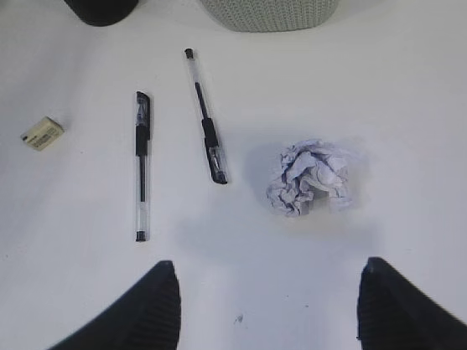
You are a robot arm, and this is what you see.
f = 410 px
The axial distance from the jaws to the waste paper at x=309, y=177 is 19.5 cm.
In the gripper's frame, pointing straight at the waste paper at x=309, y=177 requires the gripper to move down.
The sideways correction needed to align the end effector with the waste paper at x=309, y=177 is 3.8 cm right.
